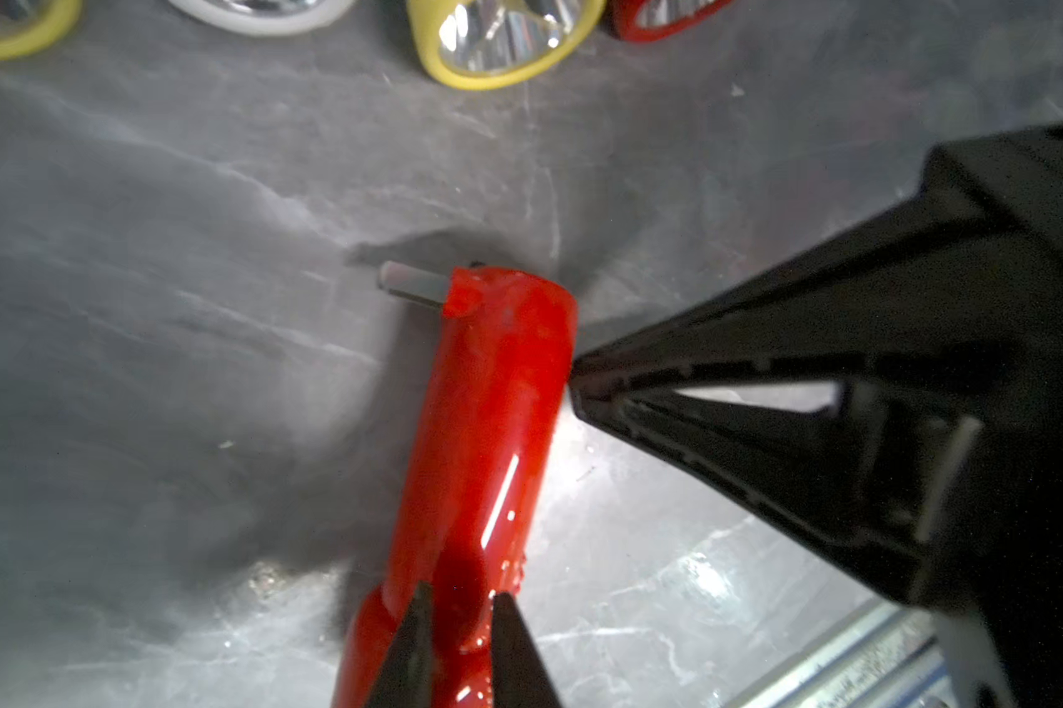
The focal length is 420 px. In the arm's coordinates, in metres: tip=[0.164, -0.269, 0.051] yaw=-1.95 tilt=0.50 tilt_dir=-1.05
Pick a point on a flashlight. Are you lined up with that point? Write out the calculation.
Flashlight: at (486, 42)
Where the gripper would land: (469, 614)
Gap right in the image ~ 0.014 m
Gap up in the image ~ 0.134 m
Image right, in the arm's axes = (cos(yaw), sin(yaw)) = (cos(-1.95), sin(-1.95)) = (-0.370, -0.929)
Image up, in the arm's axes = (-sin(yaw), cos(yaw)) = (0.929, -0.370)
Move = gap right * image right + gap up * image up = 0.014 * (-0.370, -0.929) + 0.134 * (0.929, -0.370) = (0.119, -0.063) m
Target = tip + move = (0.164, -0.269) + (0.119, -0.063) = (0.283, -0.332) m
Length of the move = sqrt(0.119**2 + (-0.063)**2) = 0.135 m
Lined up (within 0.02 m)? 0.135 >= 0.02, so no
